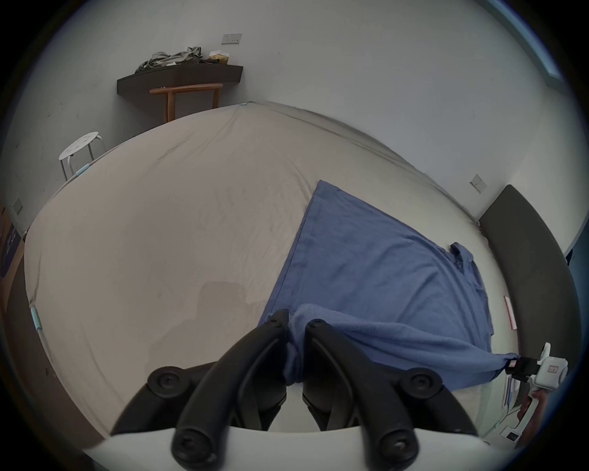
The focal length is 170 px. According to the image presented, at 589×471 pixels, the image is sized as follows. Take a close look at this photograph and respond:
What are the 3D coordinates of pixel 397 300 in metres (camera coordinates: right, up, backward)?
(0.167, -0.105, -0.241)

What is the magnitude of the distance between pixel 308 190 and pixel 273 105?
95.3 centimetres

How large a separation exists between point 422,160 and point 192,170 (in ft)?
4.449

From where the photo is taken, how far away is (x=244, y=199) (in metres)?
0.289

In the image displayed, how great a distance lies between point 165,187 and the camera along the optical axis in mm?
255

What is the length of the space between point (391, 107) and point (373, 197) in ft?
2.992

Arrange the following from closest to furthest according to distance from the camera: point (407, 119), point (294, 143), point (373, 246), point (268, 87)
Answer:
point (373, 246) → point (294, 143) → point (407, 119) → point (268, 87)

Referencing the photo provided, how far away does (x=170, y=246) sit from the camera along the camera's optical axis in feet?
0.642

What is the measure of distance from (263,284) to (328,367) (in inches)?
5.97

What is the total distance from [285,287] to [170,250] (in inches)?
6.30

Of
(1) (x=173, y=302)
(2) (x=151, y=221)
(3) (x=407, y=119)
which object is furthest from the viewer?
(3) (x=407, y=119)

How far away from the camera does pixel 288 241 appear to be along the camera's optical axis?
10.18 inches

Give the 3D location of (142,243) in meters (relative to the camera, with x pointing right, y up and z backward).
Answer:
(-0.212, -0.011, -0.182)

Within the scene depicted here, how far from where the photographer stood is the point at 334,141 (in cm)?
66.9

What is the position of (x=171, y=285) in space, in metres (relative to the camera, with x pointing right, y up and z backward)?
(-0.145, -0.058, -0.167)

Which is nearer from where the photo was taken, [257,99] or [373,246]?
[373,246]

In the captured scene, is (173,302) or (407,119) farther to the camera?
(407,119)

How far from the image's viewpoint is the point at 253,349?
0.220 feet

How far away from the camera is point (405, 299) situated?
0.807 ft

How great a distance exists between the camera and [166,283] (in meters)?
0.166

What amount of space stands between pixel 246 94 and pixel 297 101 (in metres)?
0.415

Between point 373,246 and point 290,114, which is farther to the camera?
point 290,114

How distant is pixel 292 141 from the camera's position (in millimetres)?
527
